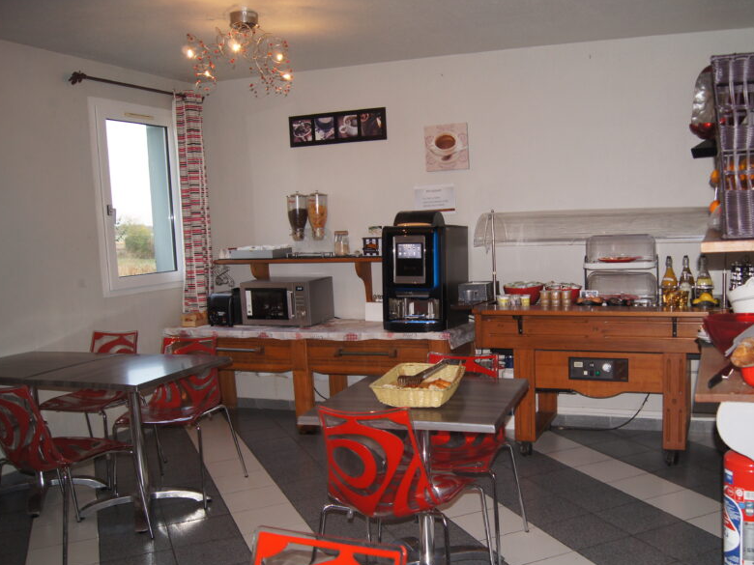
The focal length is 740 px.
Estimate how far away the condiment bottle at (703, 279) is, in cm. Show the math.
Opposite edges: (703, 255), (698, 299)
Real size ≈ 25.4 cm
Apparent size = √((703 - 698)² + (299 - 255)²) = 44 px
Depth = focal length × real size / apparent size = 740 × 25.4 / 44 = 427.2 cm
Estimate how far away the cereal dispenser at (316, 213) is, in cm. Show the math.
Opposite edges: (317, 191), (317, 240)
Real size ≈ 35.2 cm
Apparent size = 240 - 191 = 49 px
Depth = focal length × real size / apparent size = 740 × 35.2 / 49 = 531.6 cm
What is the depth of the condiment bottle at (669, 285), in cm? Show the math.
Opposite edges: (669, 255), (669, 309)
Real size ≈ 31.2 cm
Apparent size = 309 - 255 = 54 px
Depth = focal length × real size / apparent size = 740 × 31.2 / 54 = 427.6 cm
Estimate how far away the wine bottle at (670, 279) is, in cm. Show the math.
Opposite edges: (669, 255), (669, 309)
Real size ≈ 31.2 cm
Apparent size = 309 - 255 = 54 px
Depth = focal length × real size / apparent size = 740 × 31.2 / 54 = 427.6 cm
